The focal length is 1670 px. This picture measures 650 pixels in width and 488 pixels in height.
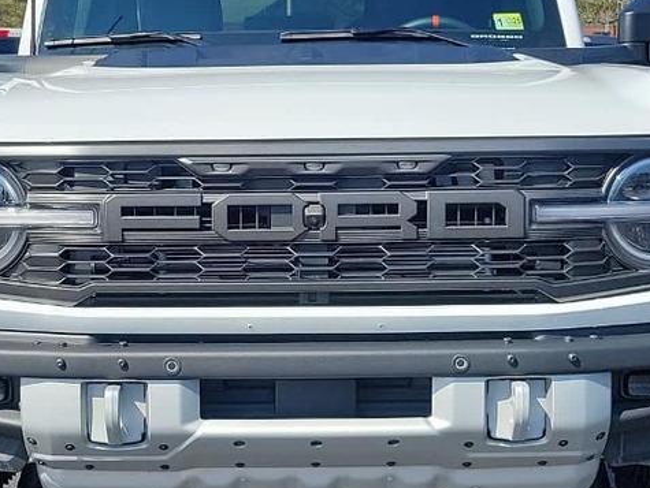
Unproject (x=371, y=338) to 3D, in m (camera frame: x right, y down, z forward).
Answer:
(0.09, 0.19, 3.28)

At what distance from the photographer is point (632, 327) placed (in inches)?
131

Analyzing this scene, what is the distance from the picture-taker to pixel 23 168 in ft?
10.9

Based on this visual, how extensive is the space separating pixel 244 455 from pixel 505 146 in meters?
0.80

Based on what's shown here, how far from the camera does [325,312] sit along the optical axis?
3.25 m

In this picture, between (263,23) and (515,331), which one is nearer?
(515,331)

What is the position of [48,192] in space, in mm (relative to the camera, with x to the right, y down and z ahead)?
(-551, -104, 3322)

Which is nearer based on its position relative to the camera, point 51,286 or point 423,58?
point 51,286

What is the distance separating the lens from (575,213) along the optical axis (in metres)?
3.32

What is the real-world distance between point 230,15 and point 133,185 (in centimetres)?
176

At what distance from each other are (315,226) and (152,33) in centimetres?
174

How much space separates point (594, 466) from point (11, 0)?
1399 inches

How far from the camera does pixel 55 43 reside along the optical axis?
15.9 feet

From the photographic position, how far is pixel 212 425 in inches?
127

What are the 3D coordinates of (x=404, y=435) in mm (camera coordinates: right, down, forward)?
(154, 371, 3227)

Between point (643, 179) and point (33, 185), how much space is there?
1.23 meters

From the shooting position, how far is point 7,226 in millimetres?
3301

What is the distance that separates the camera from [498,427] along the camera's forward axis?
3246 mm

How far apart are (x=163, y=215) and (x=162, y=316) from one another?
204 millimetres

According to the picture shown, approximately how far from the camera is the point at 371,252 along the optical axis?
3.32 m

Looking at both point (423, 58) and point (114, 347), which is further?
point (423, 58)
